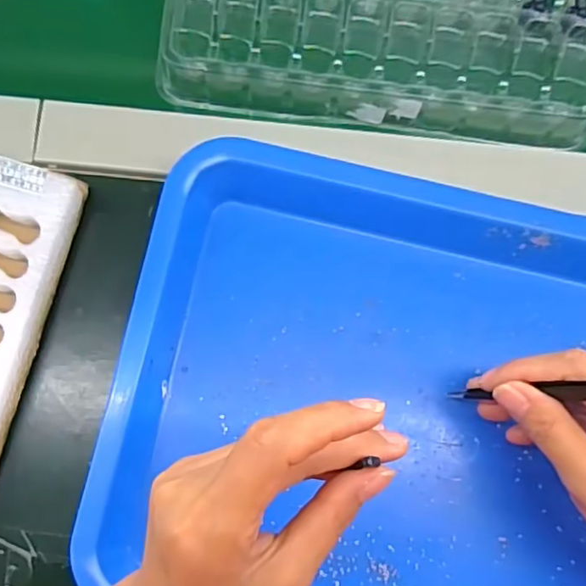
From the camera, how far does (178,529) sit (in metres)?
0.18

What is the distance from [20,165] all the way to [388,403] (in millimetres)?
244

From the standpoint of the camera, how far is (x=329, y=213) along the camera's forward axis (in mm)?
352

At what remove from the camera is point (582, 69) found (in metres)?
0.39

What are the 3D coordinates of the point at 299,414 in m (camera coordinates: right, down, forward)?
(0.002, 0.040, 0.189)

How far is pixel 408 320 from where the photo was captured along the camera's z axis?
13.67 inches

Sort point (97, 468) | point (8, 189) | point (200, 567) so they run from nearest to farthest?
point (200, 567)
point (97, 468)
point (8, 189)

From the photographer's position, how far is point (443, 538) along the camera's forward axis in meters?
0.32

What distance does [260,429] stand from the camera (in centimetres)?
18.5

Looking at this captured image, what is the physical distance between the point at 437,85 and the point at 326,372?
0.596ft

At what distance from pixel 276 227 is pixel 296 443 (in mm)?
187

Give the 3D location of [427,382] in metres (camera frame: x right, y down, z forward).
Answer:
(0.076, 0.053, 0.340)

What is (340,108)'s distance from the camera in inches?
14.72

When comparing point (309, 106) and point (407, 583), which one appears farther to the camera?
point (309, 106)

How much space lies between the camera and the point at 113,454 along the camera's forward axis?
0.29m

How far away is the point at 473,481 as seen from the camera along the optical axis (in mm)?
325

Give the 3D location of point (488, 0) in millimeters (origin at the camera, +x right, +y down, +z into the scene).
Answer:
(110, -162, 390)

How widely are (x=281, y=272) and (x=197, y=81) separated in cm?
12.1

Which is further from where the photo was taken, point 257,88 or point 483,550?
point 257,88

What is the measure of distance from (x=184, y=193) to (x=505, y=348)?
0.20 m

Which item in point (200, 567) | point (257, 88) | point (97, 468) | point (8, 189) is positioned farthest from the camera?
point (257, 88)

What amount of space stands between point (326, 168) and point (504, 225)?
0.328 feet
